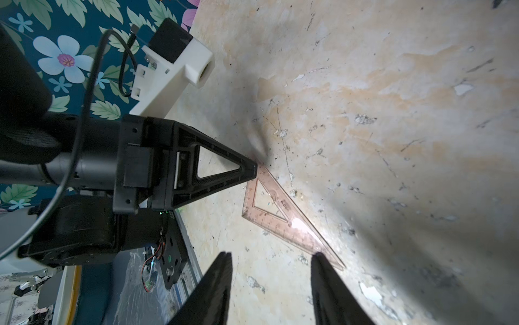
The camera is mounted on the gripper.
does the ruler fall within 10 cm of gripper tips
Yep
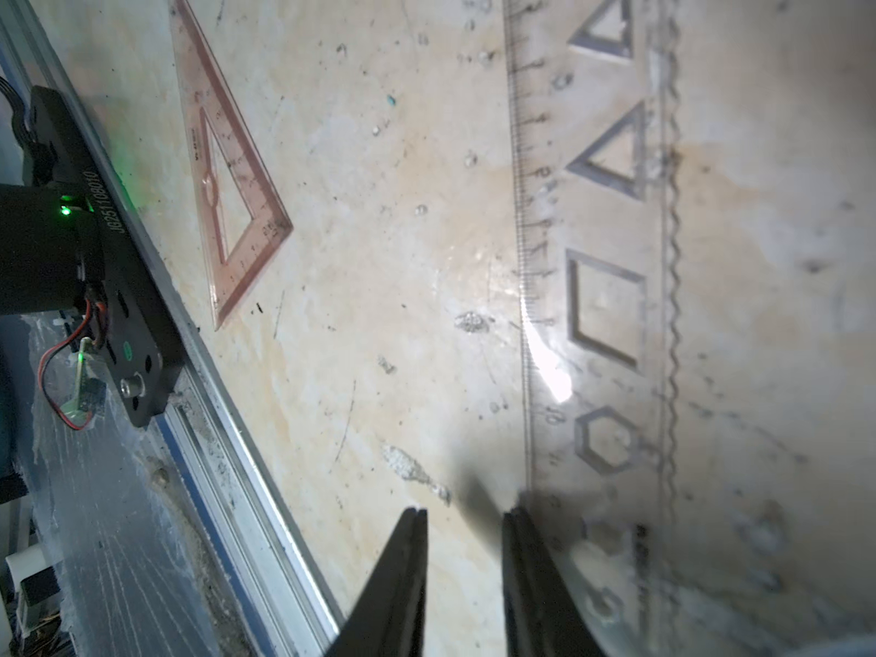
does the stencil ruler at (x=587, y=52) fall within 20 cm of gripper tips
Yep
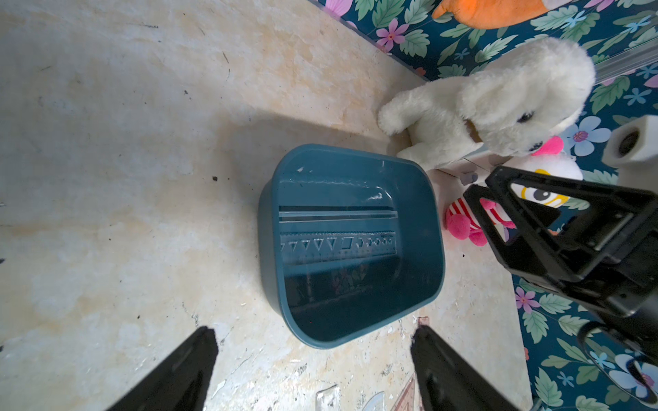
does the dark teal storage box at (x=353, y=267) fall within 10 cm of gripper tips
Nope
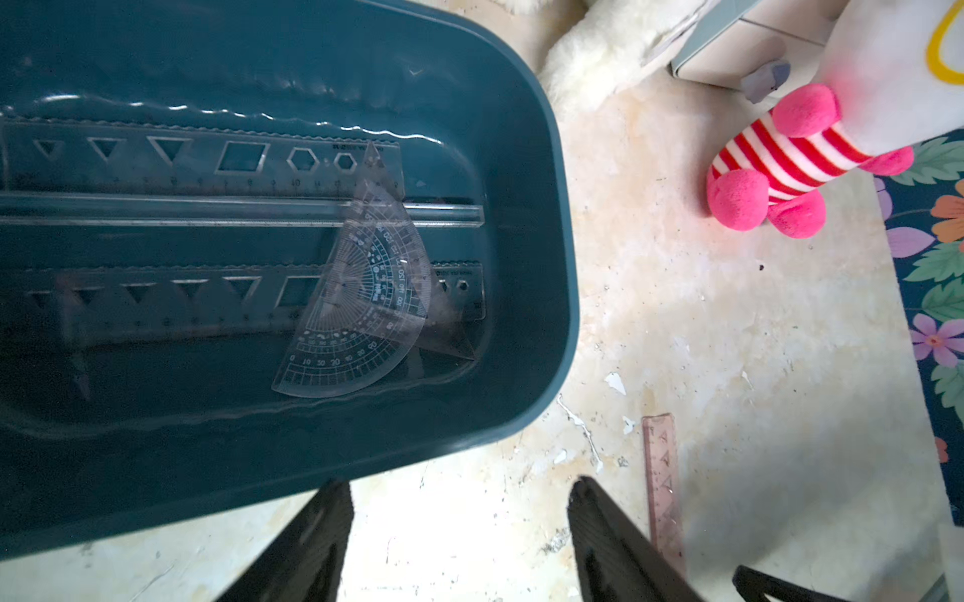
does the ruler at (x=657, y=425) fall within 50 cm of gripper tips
Yep
